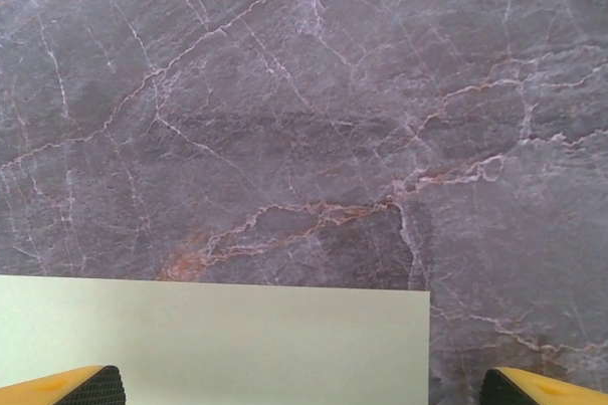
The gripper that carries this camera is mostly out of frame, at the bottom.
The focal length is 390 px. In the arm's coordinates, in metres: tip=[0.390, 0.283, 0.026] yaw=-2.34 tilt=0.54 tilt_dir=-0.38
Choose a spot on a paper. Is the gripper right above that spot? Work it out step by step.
Paper: pixel (257, 384)
Where the gripper would land: (307, 374)
Offset right in the picture ≈ -0.013 m
Offset up in the picture ≈ -0.003 m
Picture right, in the arm's axes = (cos(yaw), sin(yaw)) = (cos(-2.34), sin(-2.34)) = (-0.696, -0.718)
Picture up, in the arm's axes = (-sin(yaw), cos(yaw)) = (0.718, -0.696)
Move = offset right × picture right + offset up × picture up = -0.013 × (-0.696, -0.718) + (-0.003) × (0.718, -0.696) = (0.007, 0.011) m
Target = tip + move = (0.390, 0.283) + (0.007, 0.011) = (0.397, 0.294) m
Length of the move = √(0.007² + 0.011²) = 0.013 m
Lined up (within 0.02 m)? 0.013 < 0.02, so yes
